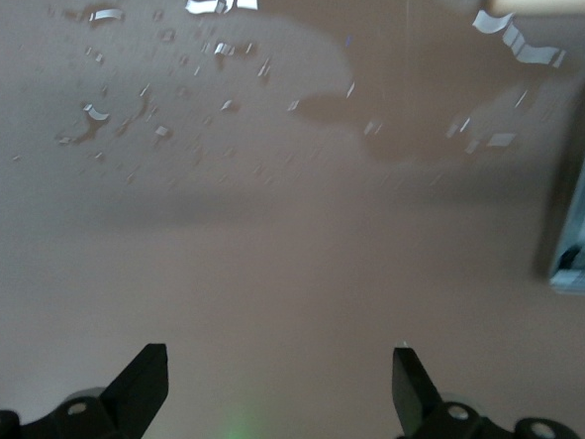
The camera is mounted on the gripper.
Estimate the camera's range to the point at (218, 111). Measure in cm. 34.8
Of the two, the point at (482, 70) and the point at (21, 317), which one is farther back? point at (21, 317)
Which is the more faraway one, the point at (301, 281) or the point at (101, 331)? point at (101, 331)
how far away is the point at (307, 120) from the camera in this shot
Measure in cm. 34.1
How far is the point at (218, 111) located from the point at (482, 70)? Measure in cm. 22.6
